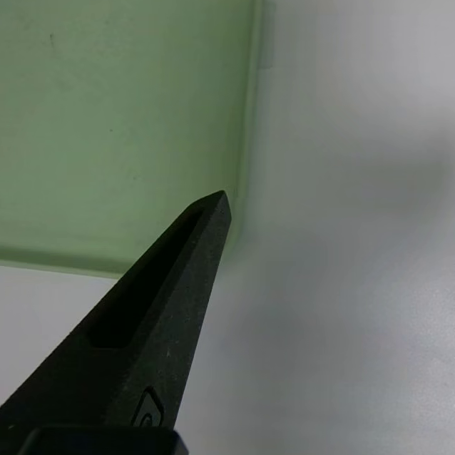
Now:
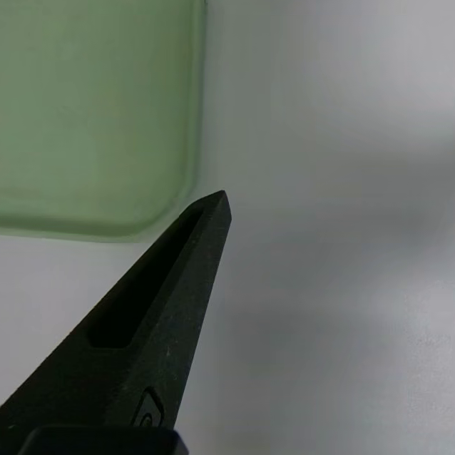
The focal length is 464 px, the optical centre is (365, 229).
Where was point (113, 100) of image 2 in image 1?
[171, 160]
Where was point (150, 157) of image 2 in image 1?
hidden
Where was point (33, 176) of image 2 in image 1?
[99, 223]
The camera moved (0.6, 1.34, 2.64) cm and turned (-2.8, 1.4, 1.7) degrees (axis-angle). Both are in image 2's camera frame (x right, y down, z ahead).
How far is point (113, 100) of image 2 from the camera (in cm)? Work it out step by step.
Same point in image 1: (171, 160)
Lens distortion: small
With the camera's turn undone = (171, 160) rotated by (2.8, -1.4, -1.7) degrees = (154, 142)
Parallax in y = 142 - 100 = 42 px
Pixels from centre = 142 - 229 = -87 px
Depth = (focal length * move down - pixels from centre * move ahead) / parallax = (464 * 1.34 - (-87) * 2.64) / 42 = (621.76 - (-229.68)) / 42 = 851.44 / 42 = 20.3 cm
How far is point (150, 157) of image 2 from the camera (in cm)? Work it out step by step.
Same point in image 1: hidden, so can't triangulate
Estimated depth ~ 20.4 cm
